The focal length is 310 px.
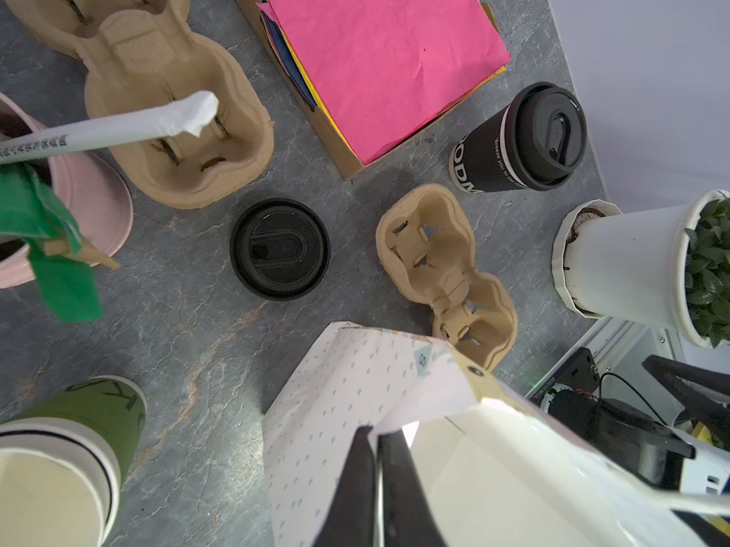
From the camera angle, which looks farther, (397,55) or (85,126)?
(397,55)

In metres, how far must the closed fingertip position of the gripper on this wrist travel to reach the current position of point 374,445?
0.010

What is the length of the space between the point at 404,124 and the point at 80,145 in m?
0.236

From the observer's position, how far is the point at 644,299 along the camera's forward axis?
0.339 metres

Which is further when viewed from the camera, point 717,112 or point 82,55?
point 717,112

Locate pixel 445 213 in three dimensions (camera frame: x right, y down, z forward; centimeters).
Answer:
(8.5, -6.0, 32.1)

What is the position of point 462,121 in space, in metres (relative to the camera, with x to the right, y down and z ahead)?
(0.119, -0.175, 0.372)

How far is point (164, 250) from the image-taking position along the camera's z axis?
0.270 meters

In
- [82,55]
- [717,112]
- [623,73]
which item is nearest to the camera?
[82,55]

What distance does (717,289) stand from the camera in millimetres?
305

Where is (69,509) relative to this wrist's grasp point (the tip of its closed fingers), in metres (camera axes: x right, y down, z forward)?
(-0.148, 0.060, 0.060)

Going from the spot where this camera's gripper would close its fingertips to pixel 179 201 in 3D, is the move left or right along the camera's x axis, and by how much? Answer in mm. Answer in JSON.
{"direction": "left", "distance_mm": 135}

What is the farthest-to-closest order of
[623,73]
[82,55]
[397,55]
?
[623,73] → [397,55] → [82,55]

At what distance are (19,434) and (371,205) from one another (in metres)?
0.291

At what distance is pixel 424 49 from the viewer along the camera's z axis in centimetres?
29.0

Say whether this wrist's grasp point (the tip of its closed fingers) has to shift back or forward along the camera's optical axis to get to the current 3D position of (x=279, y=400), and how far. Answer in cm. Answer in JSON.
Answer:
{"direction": "forward", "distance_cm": 19.6}

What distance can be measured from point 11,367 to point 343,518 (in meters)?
0.320

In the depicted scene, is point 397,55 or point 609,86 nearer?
point 397,55

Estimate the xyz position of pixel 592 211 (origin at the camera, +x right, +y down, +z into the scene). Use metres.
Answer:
(0.341, -0.087, 0.453)

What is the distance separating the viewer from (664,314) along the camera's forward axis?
33.2cm

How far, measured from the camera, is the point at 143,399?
26.2cm

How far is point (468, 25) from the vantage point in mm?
303

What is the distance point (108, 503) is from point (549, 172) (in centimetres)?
37.2

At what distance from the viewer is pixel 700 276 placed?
0.317m

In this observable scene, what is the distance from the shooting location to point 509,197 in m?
0.406

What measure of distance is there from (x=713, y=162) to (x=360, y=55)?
0.463 m

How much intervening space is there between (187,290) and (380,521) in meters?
0.270
